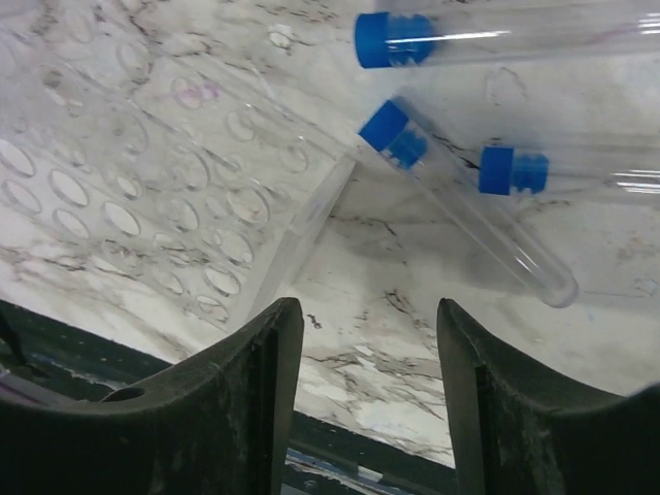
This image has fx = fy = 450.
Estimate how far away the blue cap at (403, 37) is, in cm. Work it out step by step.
Actual span ≈ 1.8 cm
Opposite edges: (354, 41), (431, 36)
Apparent span = √((431 - 354)² + (41 - 36)²) = 77 px
Distance from the camera = focal length × actual span / apparent span = 450 × 1.8 / 77 = 10.5 cm
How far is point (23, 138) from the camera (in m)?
0.186
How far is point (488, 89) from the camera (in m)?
0.114
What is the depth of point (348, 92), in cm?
12.7
